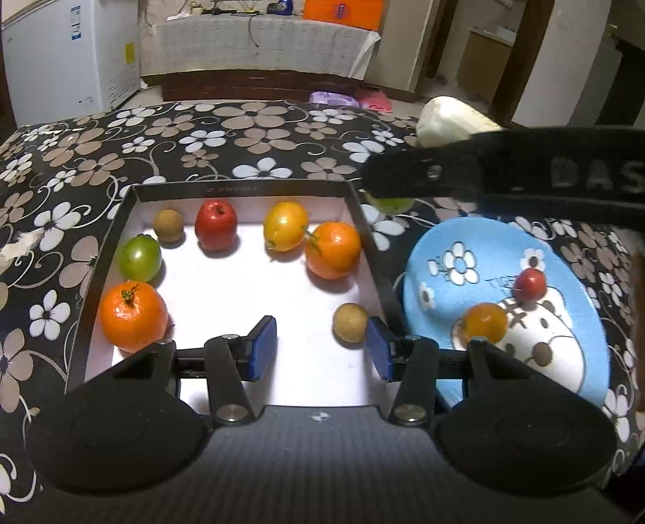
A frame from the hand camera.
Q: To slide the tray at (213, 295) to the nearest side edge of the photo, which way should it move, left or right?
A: left
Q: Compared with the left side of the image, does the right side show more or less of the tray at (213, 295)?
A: less
